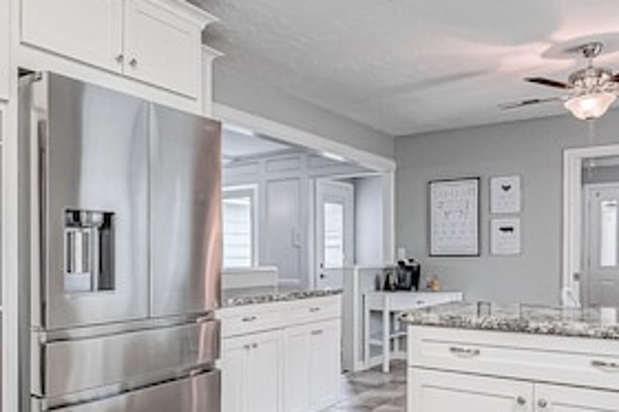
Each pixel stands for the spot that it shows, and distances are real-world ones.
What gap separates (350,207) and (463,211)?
64.5 inches

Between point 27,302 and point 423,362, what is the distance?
151cm

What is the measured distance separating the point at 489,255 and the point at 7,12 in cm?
485

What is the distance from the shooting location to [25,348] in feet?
6.60

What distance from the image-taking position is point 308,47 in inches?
145

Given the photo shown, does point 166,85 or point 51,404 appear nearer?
point 51,404

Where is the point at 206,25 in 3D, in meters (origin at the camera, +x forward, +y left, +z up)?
(3.11, 0.55, 0.94)

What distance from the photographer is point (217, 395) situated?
8.88ft

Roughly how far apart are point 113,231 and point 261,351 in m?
1.47

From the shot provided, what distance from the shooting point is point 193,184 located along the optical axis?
105 inches

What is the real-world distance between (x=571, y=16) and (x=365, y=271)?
328 centimetres

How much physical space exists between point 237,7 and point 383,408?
3.06 m

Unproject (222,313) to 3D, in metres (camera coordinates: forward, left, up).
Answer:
(3.15, 0.49, -0.61)

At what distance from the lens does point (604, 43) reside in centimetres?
368

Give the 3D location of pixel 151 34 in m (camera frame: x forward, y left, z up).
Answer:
(2.63, 0.72, 0.76)

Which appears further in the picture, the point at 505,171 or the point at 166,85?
the point at 505,171

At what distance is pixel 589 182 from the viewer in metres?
6.67

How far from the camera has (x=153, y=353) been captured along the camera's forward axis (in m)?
2.39

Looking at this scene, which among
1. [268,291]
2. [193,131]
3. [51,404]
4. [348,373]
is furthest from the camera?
[348,373]

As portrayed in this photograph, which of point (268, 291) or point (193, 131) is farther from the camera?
point (268, 291)

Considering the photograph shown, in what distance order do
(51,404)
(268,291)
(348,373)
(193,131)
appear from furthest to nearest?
(348,373) > (268,291) > (193,131) > (51,404)

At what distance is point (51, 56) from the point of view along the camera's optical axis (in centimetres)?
223

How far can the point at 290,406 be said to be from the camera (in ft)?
12.0
